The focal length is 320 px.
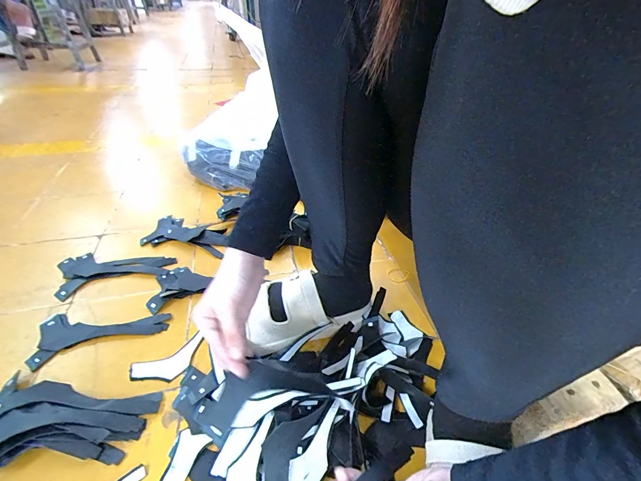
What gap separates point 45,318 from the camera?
52.6 cm

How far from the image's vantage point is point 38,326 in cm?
51.3

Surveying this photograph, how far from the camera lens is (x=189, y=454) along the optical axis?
379mm

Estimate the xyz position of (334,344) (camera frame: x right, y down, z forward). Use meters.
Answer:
(0.023, 0.164, 0.502)

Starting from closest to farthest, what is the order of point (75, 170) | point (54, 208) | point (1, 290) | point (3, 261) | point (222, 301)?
point (222, 301) → point (1, 290) → point (3, 261) → point (54, 208) → point (75, 170)

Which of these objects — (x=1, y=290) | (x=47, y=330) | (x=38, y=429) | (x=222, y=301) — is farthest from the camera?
(x=1, y=290)

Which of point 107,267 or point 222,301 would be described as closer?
point 222,301

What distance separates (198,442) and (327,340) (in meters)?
0.221

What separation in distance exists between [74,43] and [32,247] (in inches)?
81.84

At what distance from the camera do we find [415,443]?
15.71 inches

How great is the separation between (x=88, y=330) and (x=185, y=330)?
5.90 inches

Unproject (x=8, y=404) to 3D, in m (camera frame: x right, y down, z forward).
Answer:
(-0.388, 0.203, 0.395)

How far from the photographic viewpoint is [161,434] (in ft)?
1.311

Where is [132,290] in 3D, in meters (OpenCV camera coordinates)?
(-0.346, 0.092, 0.586)

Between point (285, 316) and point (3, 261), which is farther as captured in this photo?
point (3, 261)

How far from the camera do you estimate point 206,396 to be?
422 millimetres

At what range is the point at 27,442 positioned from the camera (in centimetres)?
36.5

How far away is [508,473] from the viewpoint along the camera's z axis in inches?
9.12

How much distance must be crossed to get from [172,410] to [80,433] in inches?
3.94

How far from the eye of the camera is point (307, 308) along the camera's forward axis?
1.514 ft

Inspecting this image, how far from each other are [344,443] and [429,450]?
0.344 feet

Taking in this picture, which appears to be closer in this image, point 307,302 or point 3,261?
point 307,302

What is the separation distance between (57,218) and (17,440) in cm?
56.1
